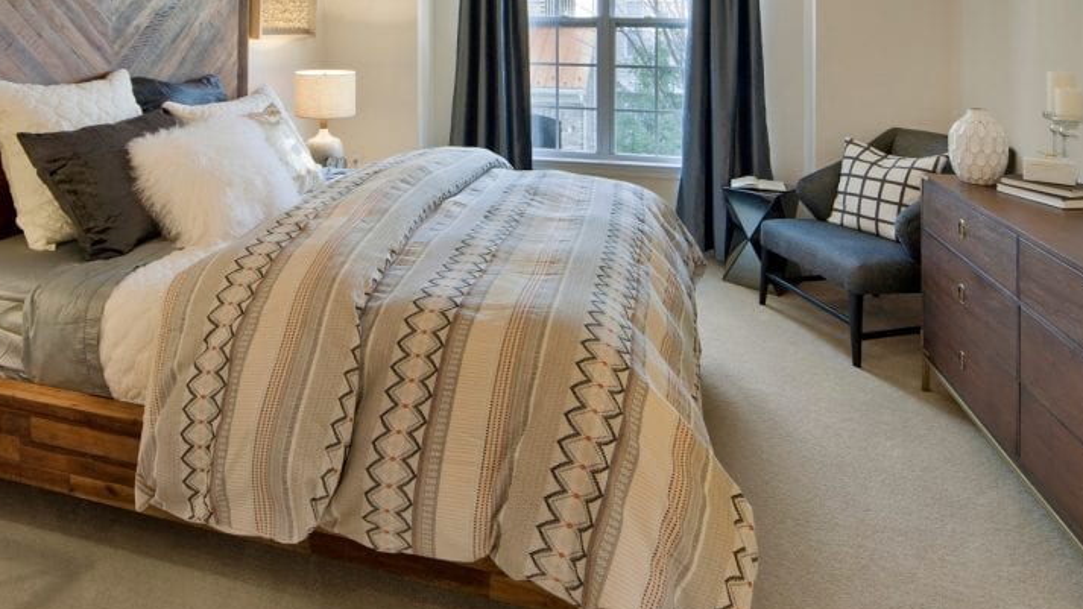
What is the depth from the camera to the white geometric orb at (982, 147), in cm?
276.4
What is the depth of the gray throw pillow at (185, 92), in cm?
311.7
